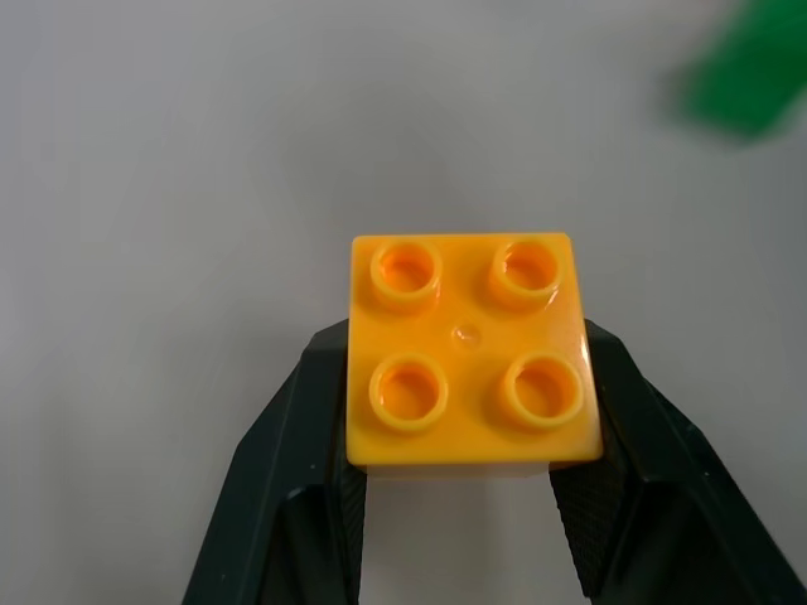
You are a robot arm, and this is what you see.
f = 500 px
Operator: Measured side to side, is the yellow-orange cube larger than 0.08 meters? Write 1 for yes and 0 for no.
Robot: 0
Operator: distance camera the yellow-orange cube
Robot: 0.071 meters
